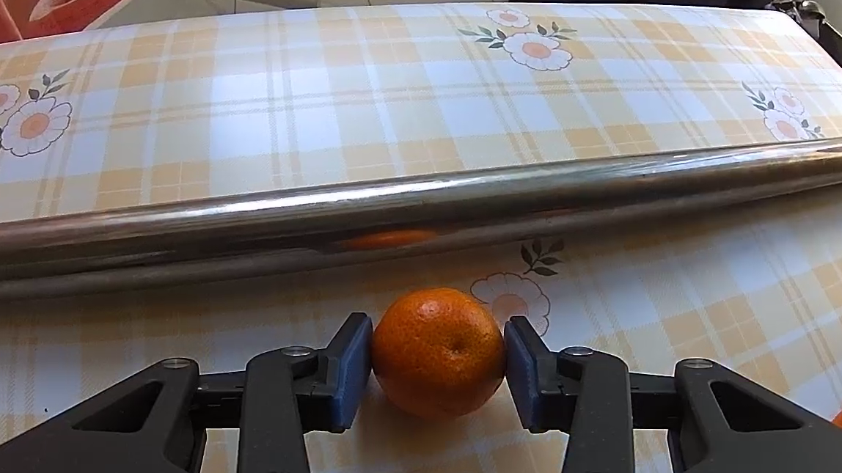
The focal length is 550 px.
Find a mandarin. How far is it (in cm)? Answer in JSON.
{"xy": [438, 355], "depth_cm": 13.3}
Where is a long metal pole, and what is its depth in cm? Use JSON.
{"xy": [268, 232], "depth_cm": 16.9}
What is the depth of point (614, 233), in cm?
22.1
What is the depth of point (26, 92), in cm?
22.2
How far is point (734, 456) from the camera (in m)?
0.061
